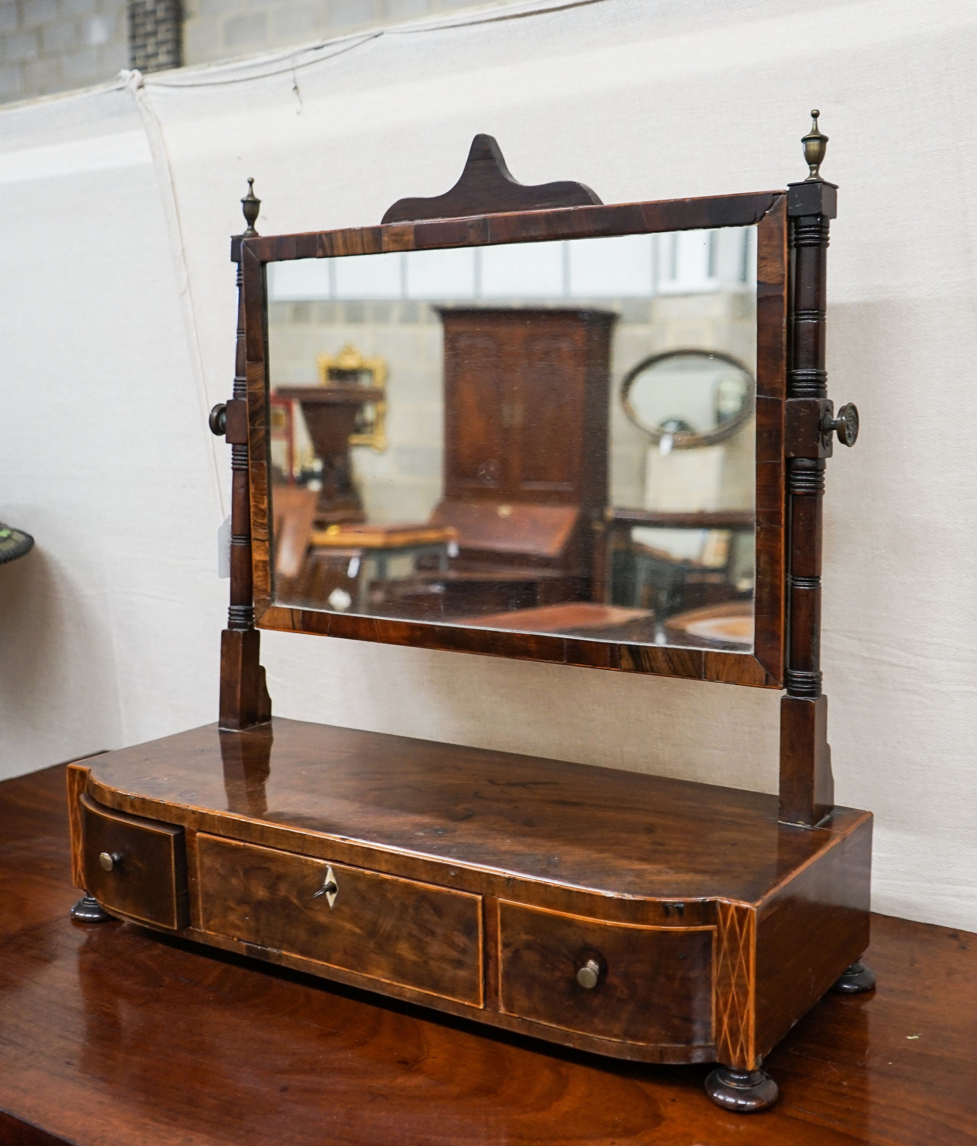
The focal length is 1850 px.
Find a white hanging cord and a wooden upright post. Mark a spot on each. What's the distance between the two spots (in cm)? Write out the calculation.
White hanging cord: pixel (177, 263), depth ≈ 158.8 cm
Wooden upright post: pixel (809, 501), depth ≈ 113.0 cm
Gap in the image plane ≈ 51.4 cm
Depth gap = 158.8 − 113.0 = 45.8 cm
Straight-line distance = √(gap in the image plane² + depth gap²) = √(51.4² + 45.8²) = 68.8 cm
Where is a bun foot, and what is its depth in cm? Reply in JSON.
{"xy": [741, 1090], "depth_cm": 105.8}
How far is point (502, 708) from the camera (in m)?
1.452
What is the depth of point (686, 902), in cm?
104.9
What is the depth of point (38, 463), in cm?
175.9
